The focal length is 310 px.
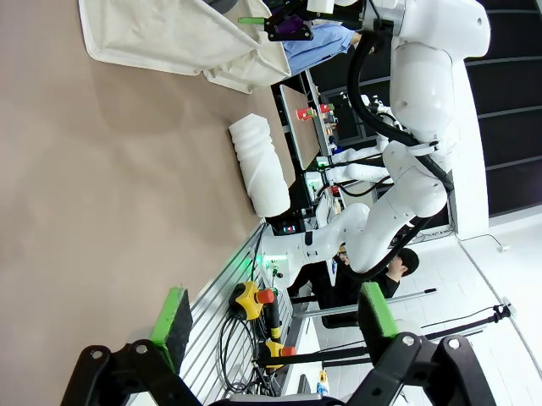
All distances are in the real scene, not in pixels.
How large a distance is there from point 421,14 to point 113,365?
42.1cm

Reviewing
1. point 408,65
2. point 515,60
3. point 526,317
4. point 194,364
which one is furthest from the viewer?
point 515,60

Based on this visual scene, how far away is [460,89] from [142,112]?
454.6 cm

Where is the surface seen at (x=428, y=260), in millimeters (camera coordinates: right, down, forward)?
(2148, 711, 3771)

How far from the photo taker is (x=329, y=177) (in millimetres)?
2150

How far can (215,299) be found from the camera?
712 mm

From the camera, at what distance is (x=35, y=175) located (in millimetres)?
200

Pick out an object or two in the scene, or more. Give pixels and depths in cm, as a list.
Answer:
- white towel [263,165]: 60.8 cm

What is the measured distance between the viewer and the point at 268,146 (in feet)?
2.02

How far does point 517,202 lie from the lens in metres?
3.79

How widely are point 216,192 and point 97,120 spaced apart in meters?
0.26

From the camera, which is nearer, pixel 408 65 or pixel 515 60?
pixel 408 65

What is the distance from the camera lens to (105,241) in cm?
26.7

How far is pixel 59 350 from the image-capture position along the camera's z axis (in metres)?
0.18

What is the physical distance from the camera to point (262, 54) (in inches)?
28.95

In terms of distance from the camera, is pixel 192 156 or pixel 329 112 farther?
pixel 329 112

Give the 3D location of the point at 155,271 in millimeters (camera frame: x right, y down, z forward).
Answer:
(-131, 73, 329)

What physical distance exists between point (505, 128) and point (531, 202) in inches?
52.22
